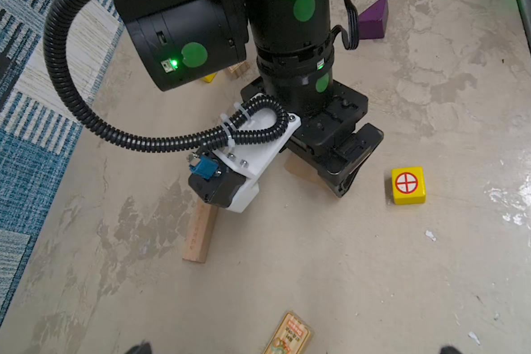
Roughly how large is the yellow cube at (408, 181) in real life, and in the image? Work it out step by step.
Physical size ≈ 3.2 cm
Edges: (407, 168), (410, 203)
Size in pixels = √((410 - 407)² + (203 - 168)²) = 35 px
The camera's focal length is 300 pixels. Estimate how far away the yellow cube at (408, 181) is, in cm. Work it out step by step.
Depth = focal length × physical size / size in pixels = 300 × 3.2 / 35 = 27.4 cm
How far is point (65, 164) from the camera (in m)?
0.583
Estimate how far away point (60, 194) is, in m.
0.520
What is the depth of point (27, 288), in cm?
45.9
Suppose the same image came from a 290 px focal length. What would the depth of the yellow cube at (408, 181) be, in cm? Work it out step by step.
Depth = focal length × physical size / size in pixels = 290 × 3.2 / 35 = 26.5 cm
